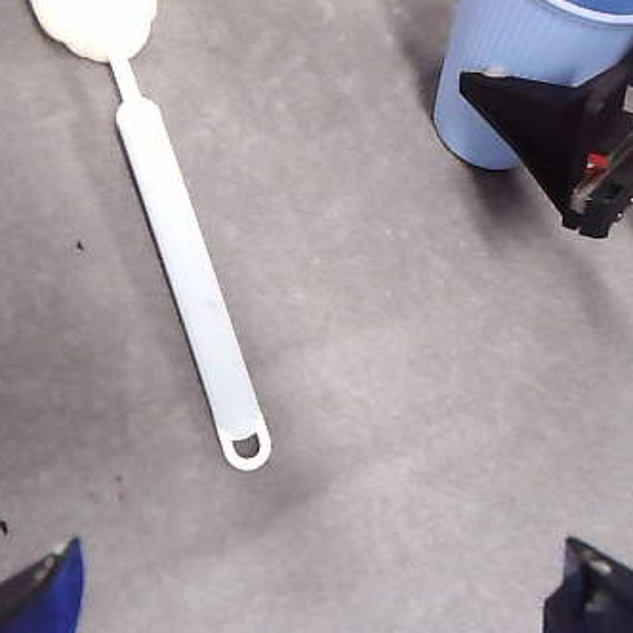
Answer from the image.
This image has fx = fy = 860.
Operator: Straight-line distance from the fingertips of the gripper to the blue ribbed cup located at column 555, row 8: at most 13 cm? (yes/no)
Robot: No.
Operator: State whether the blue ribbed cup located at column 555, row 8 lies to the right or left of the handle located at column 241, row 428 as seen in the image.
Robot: Right.
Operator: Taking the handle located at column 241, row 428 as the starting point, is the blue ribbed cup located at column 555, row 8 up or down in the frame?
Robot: Up.
